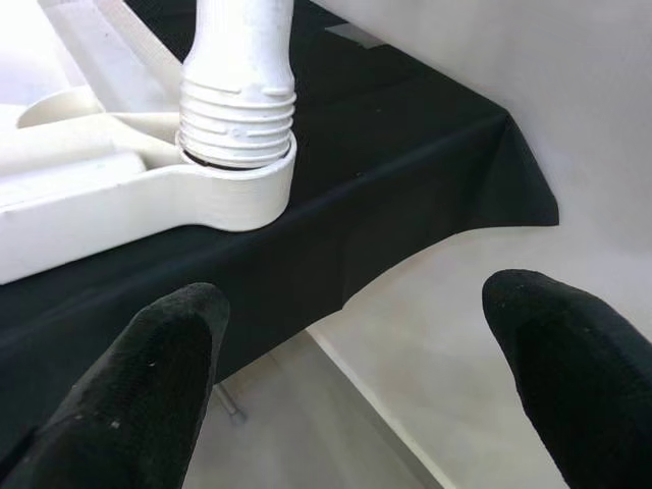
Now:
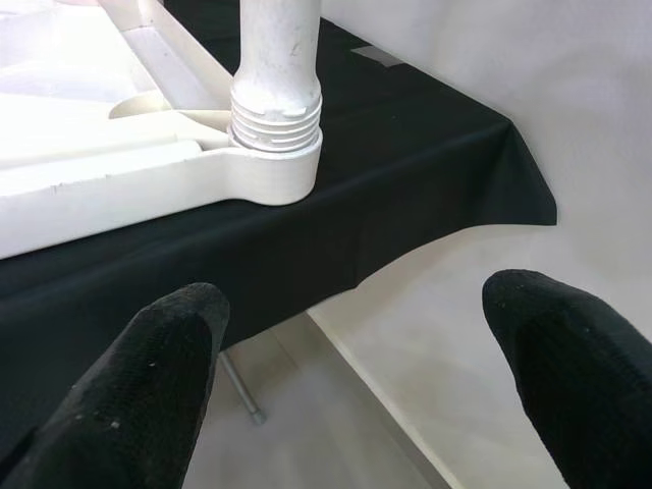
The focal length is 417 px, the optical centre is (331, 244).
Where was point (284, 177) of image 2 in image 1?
[251, 199]
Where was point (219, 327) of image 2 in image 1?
on the gripper
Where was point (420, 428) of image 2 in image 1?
[405, 422]
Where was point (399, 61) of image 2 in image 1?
[380, 42]
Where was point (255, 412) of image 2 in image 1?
[234, 412]
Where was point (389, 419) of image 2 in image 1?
[373, 413]
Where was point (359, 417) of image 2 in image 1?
[342, 412]
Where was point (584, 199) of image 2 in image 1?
[586, 198]
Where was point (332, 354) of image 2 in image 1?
[313, 348]
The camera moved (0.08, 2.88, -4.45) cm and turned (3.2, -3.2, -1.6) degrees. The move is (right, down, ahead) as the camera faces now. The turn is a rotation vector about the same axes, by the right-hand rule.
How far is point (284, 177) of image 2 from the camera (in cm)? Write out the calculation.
Match in image 1: (251, 199)
Lens distortion: small
Corrected for the turn = (251, 199) rotated by (-3.2, 3.2, 1.6) degrees = (276, 221)
Parallax in y = 221 - 177 = 44 px
Pixels from centre = 221 - 244 = -23 px
Depth = (focal length * move down - pixels from centre * move ahead) / parallax = (417 * 2.88 - (-23) * (-4.45)) / 44 = (1200.96 - 102.35) / 44 = 1098.61 / 44 = 25.0 cm
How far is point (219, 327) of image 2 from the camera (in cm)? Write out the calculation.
Match in image 1: it moves with the camera, so can't triangulate
Estimated depth: about 9.4 cm
